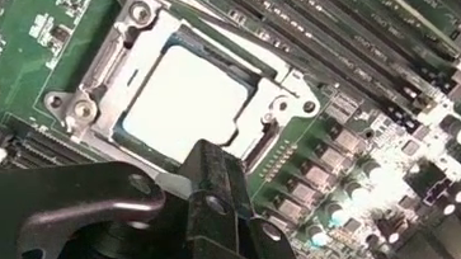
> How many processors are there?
There is one processor in view.
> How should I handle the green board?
Hold it by the edges, avoiding static.
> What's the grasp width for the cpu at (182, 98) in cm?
4.3
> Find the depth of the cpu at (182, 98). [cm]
21.0
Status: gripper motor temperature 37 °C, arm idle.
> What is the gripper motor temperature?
The gripper motor temperature is 37 °C.
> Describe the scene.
A green circuit board with a processor in a metal-framed socket is seen from above. Long dark slots run along one side, and small electronic components are spread around the board. Black gripper parts reach in from the bottom edge.
